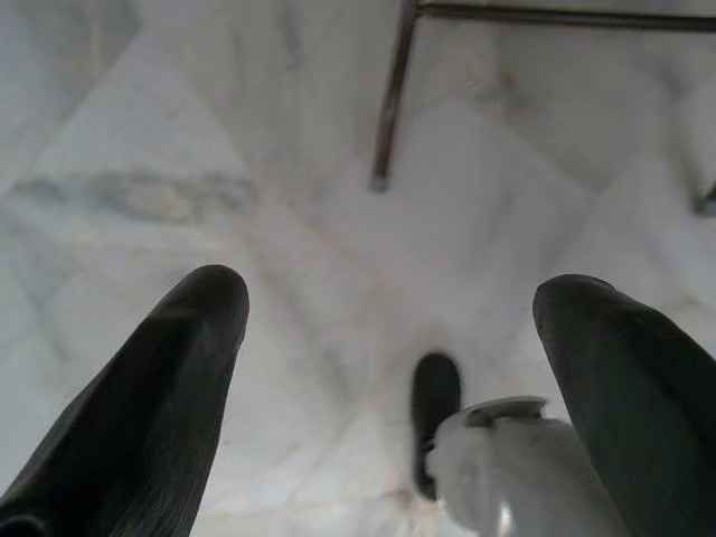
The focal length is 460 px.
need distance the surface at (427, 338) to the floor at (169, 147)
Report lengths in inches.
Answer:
18.7 in
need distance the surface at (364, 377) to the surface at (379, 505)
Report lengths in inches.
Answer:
6.8 in
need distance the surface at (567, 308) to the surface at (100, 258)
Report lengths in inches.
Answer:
28.6 in
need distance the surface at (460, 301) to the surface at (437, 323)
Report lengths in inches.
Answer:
1.7 in
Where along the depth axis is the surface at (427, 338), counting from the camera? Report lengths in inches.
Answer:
25.1 in
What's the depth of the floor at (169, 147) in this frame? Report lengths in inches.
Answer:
27.0 in
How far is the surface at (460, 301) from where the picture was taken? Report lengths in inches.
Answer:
25.2 in
